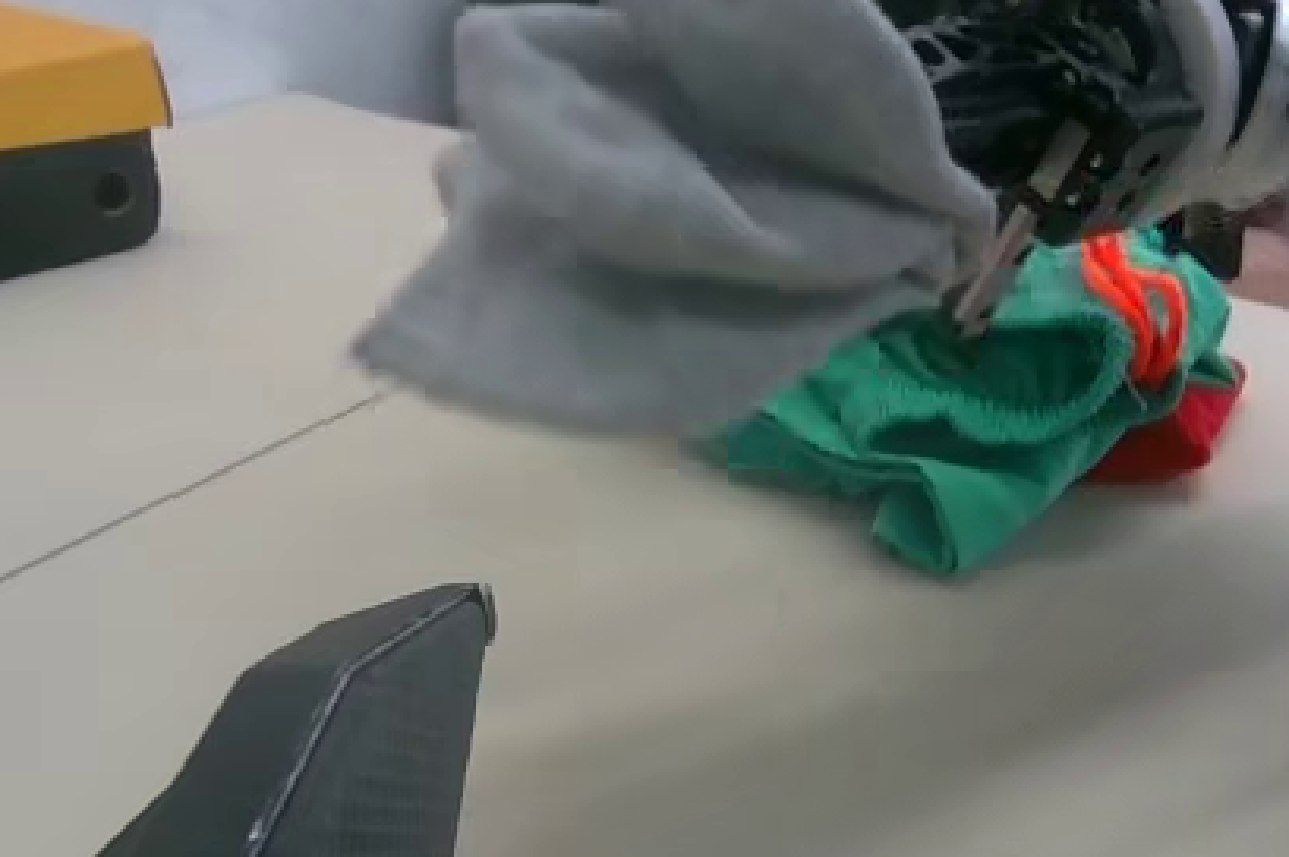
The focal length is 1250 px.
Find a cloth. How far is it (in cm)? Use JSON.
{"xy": [704, 187], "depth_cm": 18.8}
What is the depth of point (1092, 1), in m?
0.265
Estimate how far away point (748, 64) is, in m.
0.188
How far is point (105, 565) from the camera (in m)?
0.338
